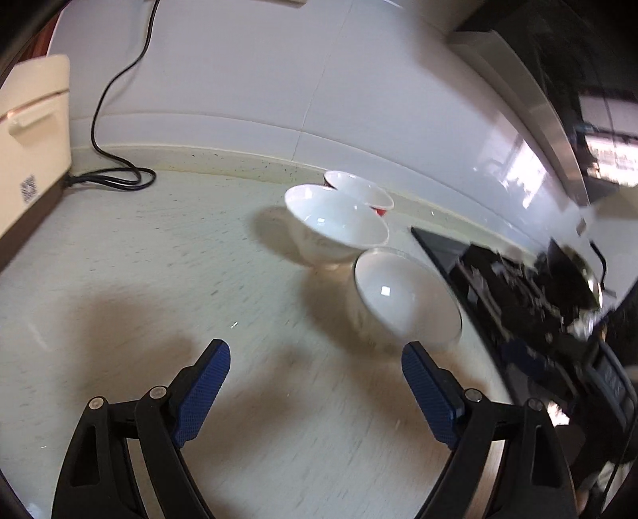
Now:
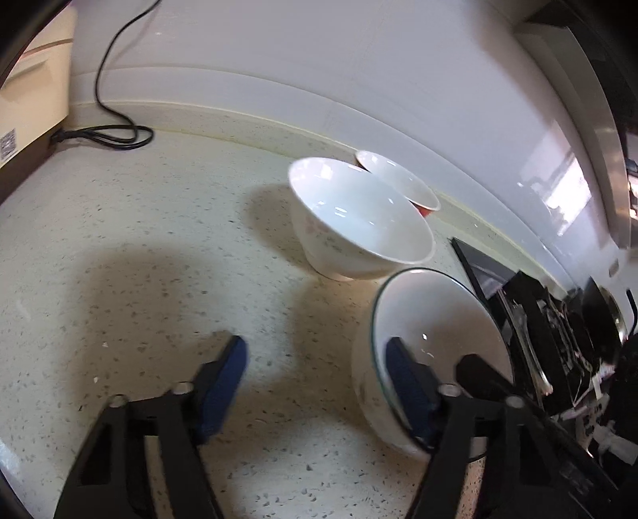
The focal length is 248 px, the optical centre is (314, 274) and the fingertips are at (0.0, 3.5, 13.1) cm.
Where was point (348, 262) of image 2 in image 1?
[333, 252]
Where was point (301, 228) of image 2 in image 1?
[299, 237]
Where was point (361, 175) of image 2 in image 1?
[332, 193]
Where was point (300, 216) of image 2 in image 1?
[297, 228]
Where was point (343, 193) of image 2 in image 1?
[322, 207]
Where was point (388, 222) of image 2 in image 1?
[355, 222]
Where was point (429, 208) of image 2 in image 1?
[385, 208]
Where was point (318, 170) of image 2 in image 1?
[303, 193]
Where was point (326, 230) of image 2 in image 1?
[316, 234]
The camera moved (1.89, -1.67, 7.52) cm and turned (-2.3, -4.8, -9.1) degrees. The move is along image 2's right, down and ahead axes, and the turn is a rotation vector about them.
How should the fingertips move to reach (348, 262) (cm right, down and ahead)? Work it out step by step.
Same point in image 1: (333, 252)
Lens distortion: small
Corrected for the turn = (333, 252) rotated by (2.3, 4.8, 9.1) degrees = (358, 247)
Parallax in y = 247 - 262 = -15 px
Pixels from centre = 247 - 274 = -27 px
Depth = (focal length · move down - pixels from centre · move ahead) / parallax = (248 · (-1.67) - (-27) · 7.52) / (-15) = (-414.16 - (-203.04)) / (-15) = -211.12 / (-15) = 14.1 cm
Right of the camera = (x - centre x) · depth / focal length = (348 - 314) · 14.1 / 248 = 1.9 cm
Down from the camera = (y - centre y) · depth / focal length = (262 - 274) · 14.1 / 248 = -0.7 cm
Offset = (right, down, depth) - fingertips = (1.9, -0.7, 14.1) - (0.0, 3.5, 13.1) = (1.9, -4.2, 1.0) cm
Between the fingers? no
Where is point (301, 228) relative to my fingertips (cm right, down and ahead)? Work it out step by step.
Same point in image 1: (299, 237)
Lens distortion: small
Corrected for the turn = (299, 237) rotated by (2.3, 4.8, 9.1) degrees = (327, 227)
Parallax in x = 327 - 301 = 26 px
Pixels from centre = 327 - 314 = 13 px
Depth = (focal length · move right - pixels from centre · move ahead) / parallax = (248 · 1.89 - 13 · 7.52) / 26 = (468.72 - 97.76) / 26 = 370.96 / 26 = 14.3 cm
Right of the camera = (x - centre x) · depth / focal length = (301 - 314) · 14.3 / 248 = -0.7 cm
Down from the camera = (y - centre y) · depth / focal length = (228 - 274) · 14.3 / 248 = -2.7 cm
Offset = (right, down, depth) - fingertips = (-0.7, -2.7, 14.3) - (0.0, 3.5, 13.1) = (-0.7, -6.2, 1.2) cm
Between the fingers? no
